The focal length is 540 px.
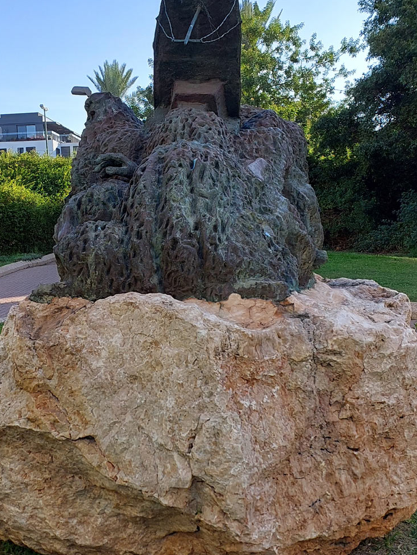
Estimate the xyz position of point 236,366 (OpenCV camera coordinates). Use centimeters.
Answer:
(9, 30, 185)

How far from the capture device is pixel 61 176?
1700 cm

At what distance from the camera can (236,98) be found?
10.3ft

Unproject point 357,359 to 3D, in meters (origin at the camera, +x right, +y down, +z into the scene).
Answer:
(0.54, 0.30, 2.00)

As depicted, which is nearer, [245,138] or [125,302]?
[125,302]

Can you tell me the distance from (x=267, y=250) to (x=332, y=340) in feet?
1.74

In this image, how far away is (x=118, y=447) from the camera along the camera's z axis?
181 cm

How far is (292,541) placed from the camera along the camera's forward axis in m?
1.94

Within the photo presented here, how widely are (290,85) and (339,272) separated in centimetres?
874

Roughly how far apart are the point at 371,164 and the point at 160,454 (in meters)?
13.6

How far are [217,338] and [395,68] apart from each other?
12.2 metres

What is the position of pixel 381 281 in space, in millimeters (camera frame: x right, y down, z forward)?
(2727, 57, 8639)

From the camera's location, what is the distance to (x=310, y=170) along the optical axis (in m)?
14.9

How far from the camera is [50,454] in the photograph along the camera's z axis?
6.46ft

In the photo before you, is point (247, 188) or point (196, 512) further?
point (247, 188)

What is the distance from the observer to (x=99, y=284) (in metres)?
2.19

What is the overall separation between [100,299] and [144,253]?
0.25 meters

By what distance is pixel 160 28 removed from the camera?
3.07 m

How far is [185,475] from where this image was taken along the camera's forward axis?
1752mm

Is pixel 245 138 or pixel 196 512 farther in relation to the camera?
pixel 245 138

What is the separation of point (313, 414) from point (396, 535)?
860 millimetres

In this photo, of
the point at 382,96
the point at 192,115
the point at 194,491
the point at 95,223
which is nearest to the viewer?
the point at 194,491

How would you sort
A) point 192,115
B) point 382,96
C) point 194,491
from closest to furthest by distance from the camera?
point 194,491, point 192,115, point 382,96
